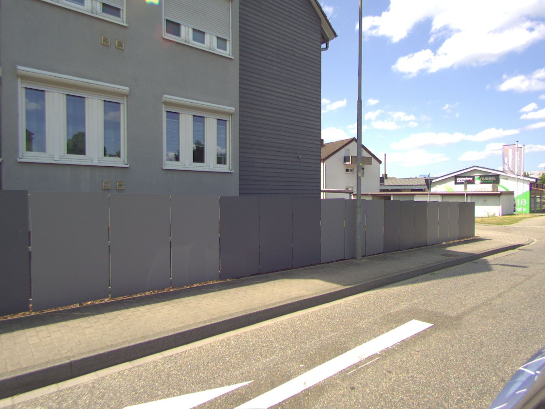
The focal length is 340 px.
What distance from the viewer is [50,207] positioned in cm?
408

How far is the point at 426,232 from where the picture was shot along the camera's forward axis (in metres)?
11.2

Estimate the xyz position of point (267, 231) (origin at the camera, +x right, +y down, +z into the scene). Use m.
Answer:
(-0.11, 0.49, 6.50)

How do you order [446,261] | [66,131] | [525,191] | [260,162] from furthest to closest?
1. [525,191]
2. [260,162]
3. [446,261]
4. [66,131]

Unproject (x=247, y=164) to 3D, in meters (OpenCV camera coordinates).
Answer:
(-0.75, -1.13, 9.93)

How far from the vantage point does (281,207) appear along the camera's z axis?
22.1 feet

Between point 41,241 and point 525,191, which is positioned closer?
point 41,241

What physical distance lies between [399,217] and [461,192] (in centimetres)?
3112

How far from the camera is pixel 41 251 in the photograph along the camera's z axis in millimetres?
4019

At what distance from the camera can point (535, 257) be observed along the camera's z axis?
32.9ft

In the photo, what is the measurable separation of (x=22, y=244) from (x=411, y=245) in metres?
9.75

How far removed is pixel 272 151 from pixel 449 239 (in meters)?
7.26

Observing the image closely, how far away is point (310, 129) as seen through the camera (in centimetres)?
1165

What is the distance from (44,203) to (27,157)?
212cm

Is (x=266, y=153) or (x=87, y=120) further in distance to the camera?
(x=266, y=153)

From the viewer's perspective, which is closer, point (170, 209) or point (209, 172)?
point (170, 209)

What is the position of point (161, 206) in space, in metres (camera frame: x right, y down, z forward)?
(-1.67, 0.03, 5.05)

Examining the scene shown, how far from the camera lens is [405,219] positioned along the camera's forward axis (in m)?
10.2

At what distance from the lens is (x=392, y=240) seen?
968 cm

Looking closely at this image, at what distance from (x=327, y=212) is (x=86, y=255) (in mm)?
5056

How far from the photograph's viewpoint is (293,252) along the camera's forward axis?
701 centimetres

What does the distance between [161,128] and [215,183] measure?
1689 mm

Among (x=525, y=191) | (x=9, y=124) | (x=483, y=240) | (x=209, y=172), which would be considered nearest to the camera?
(x=9, y=124)
